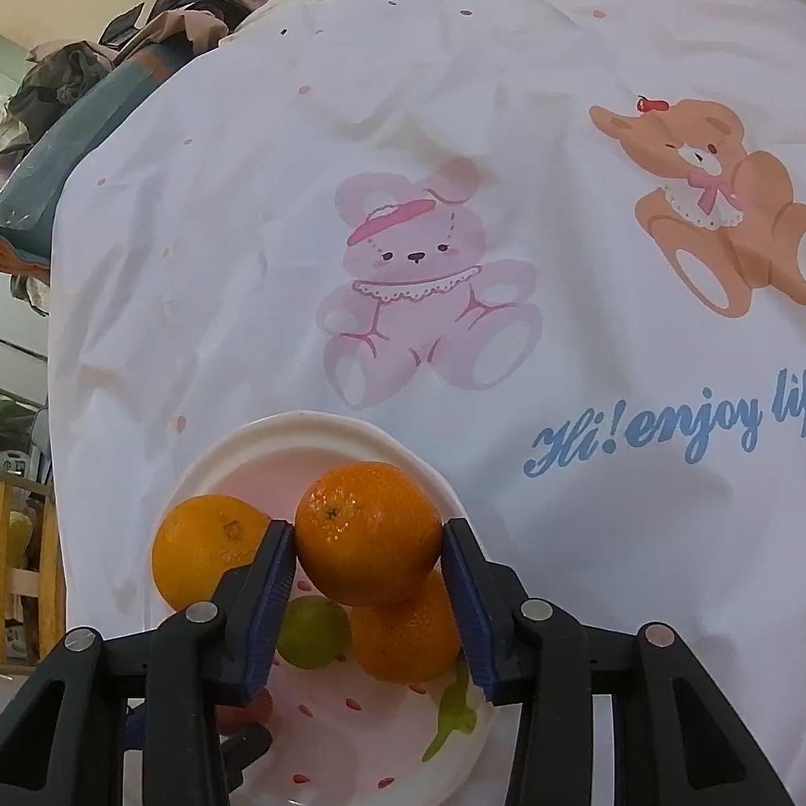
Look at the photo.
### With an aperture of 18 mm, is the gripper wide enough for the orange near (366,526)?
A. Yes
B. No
B

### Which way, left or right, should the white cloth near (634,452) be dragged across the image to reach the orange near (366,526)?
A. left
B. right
A

